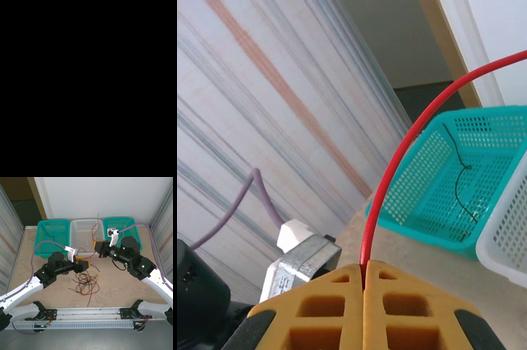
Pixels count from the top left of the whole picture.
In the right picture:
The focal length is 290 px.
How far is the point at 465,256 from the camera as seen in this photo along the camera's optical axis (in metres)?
0.511

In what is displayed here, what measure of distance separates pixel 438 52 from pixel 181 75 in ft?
7.773

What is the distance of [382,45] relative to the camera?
9.581ft

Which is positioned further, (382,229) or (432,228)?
(382,229)

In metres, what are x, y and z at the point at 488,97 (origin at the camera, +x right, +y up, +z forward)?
(0.366, 0.208, 0.749)

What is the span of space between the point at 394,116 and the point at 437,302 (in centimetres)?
89.2

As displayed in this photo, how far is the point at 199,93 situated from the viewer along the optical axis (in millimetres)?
633

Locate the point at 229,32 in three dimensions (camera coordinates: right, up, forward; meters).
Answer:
(-0.274, 0.318, 0.645)

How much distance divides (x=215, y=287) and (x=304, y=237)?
85 millimetres

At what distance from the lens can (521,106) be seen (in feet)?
1.871

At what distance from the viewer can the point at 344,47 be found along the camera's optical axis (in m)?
0.805

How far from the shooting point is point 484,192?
60.3cm

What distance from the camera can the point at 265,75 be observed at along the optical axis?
700 mm

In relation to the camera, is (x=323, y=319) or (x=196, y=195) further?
(x=196, y=195)

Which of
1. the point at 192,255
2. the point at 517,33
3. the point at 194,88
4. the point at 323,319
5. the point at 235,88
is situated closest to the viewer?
the point at 323,319

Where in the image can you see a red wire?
(397,154)

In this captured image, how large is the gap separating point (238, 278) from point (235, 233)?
0.119 meters

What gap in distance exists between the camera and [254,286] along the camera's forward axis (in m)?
0.757
